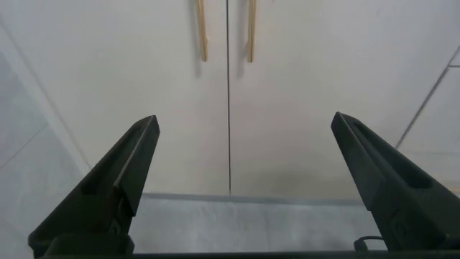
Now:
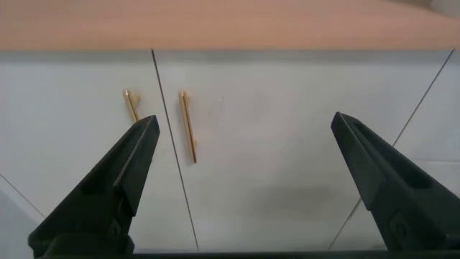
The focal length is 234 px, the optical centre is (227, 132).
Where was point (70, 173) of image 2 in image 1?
[119, 83]
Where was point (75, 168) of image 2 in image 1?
[125, 76]
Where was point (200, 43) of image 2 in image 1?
out of view
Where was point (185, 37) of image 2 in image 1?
out of view
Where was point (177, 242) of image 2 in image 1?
[209, 186]
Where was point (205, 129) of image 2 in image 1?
[268, 20]
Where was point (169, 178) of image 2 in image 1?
[219, 91]
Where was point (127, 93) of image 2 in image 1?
out of view
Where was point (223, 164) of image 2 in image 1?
[278, 70]
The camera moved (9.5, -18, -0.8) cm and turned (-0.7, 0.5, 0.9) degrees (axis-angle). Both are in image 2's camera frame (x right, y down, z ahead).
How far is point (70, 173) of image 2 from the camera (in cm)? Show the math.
Same point in image 1: (119, 83)
Lens distortion: small
With the camera's turn undone = (119, 83) rotated by (0.7, -0.5, -0.9) degrees = (115, 82)
Shift in y = 82 - 173 = -91 px
Pixels from centre = 82 - 132 = -50 px
Depth = (focal length × move down - pixels from centre × move ahead) / shift = (234 × (-18) - (-50) × (-0.8)) / (-91) = (-4212 - 40) / (-91) = -4252 / (-91) = 46.7 cm
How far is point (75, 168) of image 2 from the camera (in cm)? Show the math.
Same point in image 1: (125, 76)
Lens distortion: small
With the camera's turn undone = (125, 76) rotated by (0.7, -0.5, -0.9) degrees = (121, 74)
Shift in y = 74 - 168 = -94 px
Pixels from centre = 74 - 132 = -58 px
Depth = (focal length × move down - pixels from centre × move ahead) / shift = (234 × (-18) - (-58) × (-0.8)) / (-94) = (-4212 - 46.4) / (-94) = -4258.4 / (-94) = 45.3 cm
